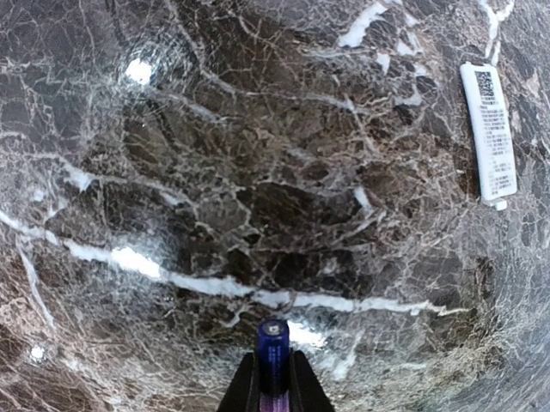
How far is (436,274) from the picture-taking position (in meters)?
0.108

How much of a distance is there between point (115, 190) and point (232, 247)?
1.67 inches

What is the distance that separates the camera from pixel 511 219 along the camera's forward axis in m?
0.110

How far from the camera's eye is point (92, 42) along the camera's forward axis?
75mm

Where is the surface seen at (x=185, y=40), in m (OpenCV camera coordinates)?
(-0.026, -0.052, 0.079)

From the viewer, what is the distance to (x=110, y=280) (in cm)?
9.1

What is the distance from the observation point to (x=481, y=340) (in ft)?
0.410

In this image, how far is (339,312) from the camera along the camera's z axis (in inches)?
4.14

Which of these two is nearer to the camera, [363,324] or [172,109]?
[172,109]

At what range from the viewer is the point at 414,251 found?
0.342ft

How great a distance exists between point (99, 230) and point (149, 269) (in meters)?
0.022

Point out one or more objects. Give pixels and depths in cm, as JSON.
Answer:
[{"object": "narrow white labelled panel", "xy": [490, 133], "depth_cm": 9.4}]

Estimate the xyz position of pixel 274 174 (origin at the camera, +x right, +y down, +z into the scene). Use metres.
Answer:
(0.002, -0.010, 0.091)

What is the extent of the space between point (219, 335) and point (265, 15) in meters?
0.111

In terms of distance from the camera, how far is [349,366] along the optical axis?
0.368 ft

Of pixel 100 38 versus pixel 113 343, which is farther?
pixel 113 343

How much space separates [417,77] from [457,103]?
2.2 centimetres
